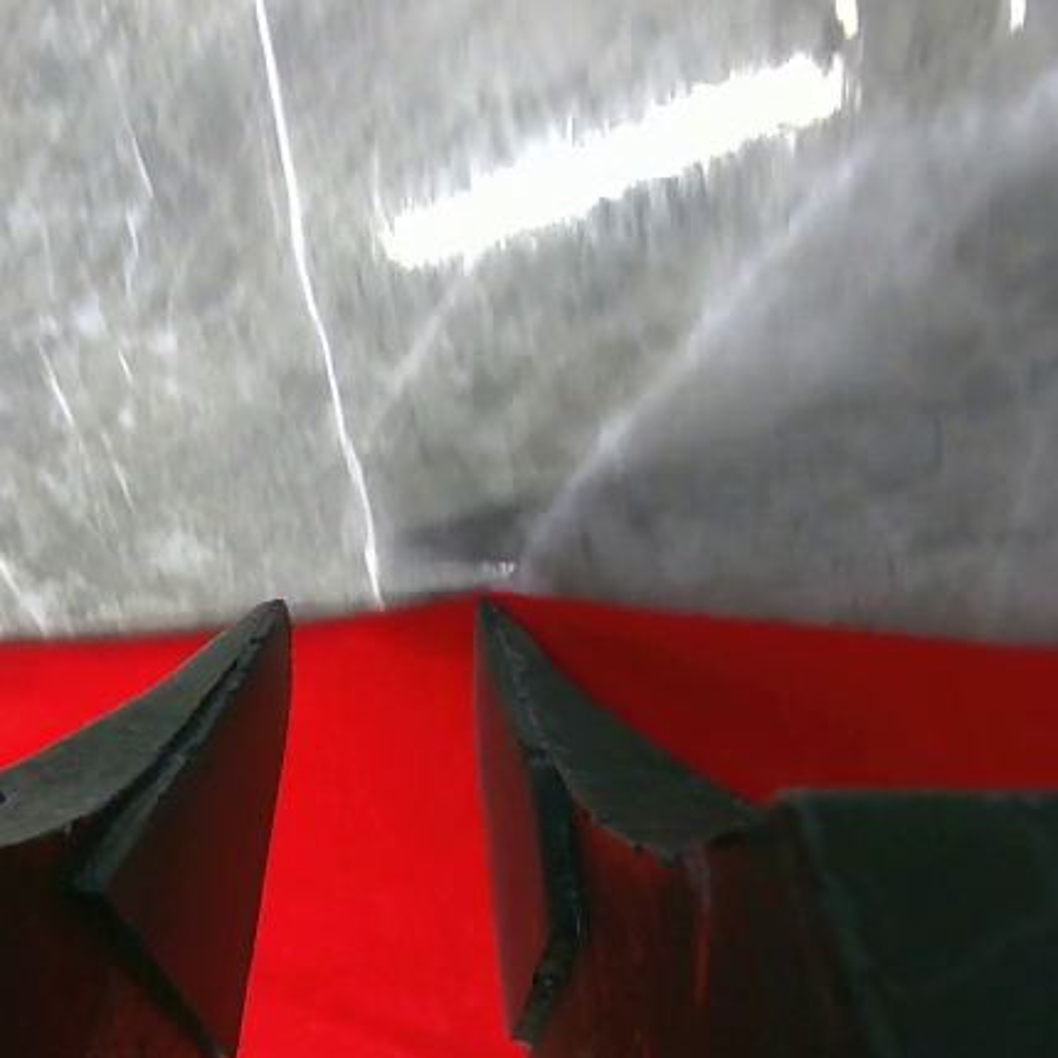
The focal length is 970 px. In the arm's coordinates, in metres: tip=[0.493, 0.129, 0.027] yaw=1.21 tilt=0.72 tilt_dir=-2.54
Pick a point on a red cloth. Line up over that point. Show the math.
Red cloth: pixel (376, 980)
Where the gripper would land: (425, 593)
Error right in the image ~ -0.014 m
Error up in the image ~ -0.108 m
Image right, in the arm's axes = (cos(yaw), sin(yaw)) = (cos(1.21), sin(1.21)) = (0.353, 0.936)
Image up, in the arm's axes = (-sin(yaw), cos(yaw)) = (-0.936, 0.353)
Move = error right * image right + error up * image up = -0.014 * (0.353, 0.936) + (-0.108) * (-0.936, 0.353) = (0.096, -0.051) m
Target = tip + move = (0.493, 0.129) + (0.096, -0.051) = (0.589, 0.078) m
Length of the move = sqrt(0.096**2 + (-0.051)**2) = 0.109 m
Lined up to begin with (within 0.02 m)? 0.109 >= 0.02, so no
